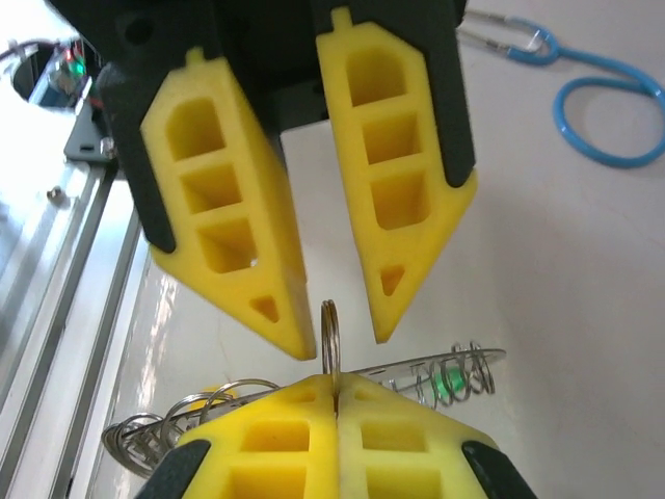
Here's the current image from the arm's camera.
**Question:** Give me the depth of the green key at (449, 383). Use mm. Digits only.
**Answer:** 259

**Question:** Say how far the green key at (449, 383) is from the blue stethoscope at (592, 53). Use mm. Digits only.
**Answer:** 406

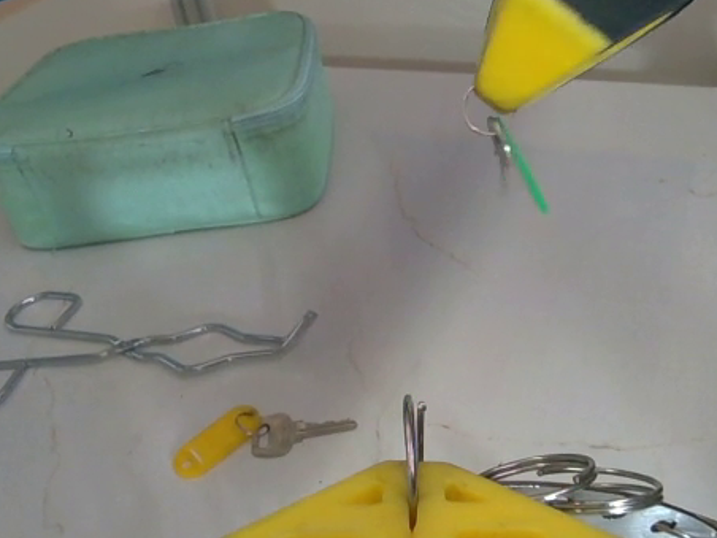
**Question:** Give me the depth of the green key at (527, 175). Use mm. Digits only.
**Answer:** 477

**Question:** Say how far the point at (24, 527) is from the green key at (527, 175). Use mm. Digits only.
**Answer:** 388

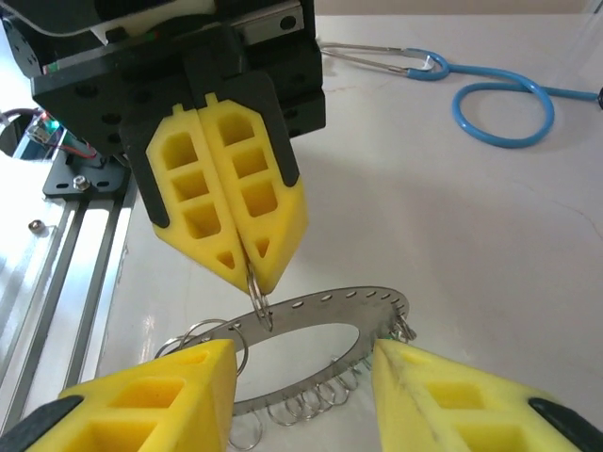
**Question:** Give me the depth of the point at (202, 253). Use mm. Digits only.
**Answer:** 118

**Question:** Say how far the point at (413, 421) is from the point at (489, 367). Use mm. Digits only.
**Answer:** 230

